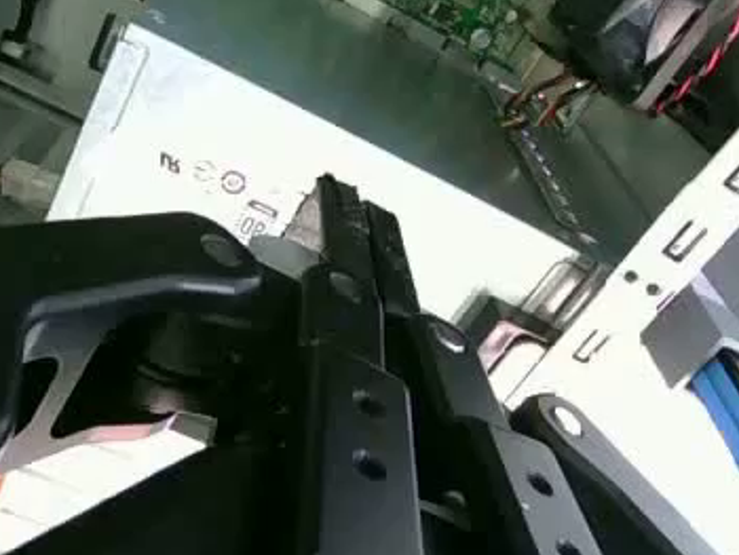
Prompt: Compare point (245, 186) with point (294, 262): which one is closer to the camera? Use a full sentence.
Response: Comparing how far point (245, 186) and point (294, 262) are from the camera, the nearer is point (294, 262).

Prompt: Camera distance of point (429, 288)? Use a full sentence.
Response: Point (429, 288) lies at roughly 237 mm from the camera.

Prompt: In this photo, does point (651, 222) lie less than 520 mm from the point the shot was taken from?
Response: yes

